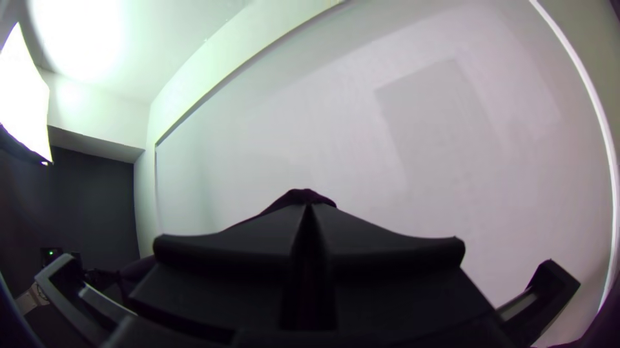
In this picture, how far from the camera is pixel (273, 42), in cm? 76.8 centimetres
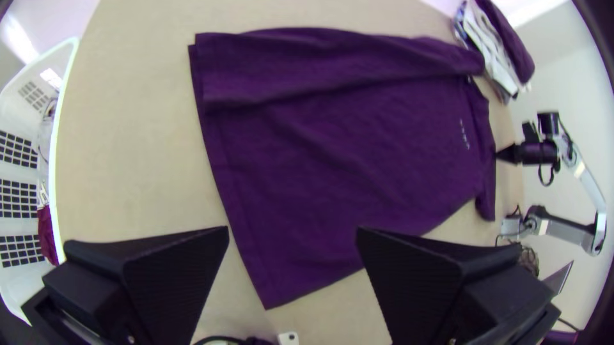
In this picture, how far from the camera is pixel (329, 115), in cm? 27.0 centimetres
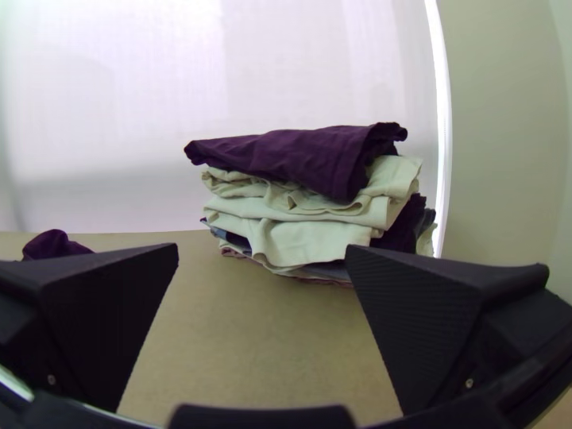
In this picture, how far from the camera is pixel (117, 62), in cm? 50.1 centimetres
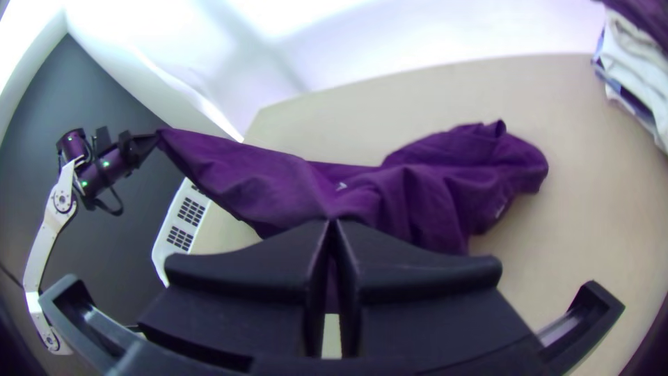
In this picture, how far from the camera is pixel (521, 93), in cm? 26.7 centimetres
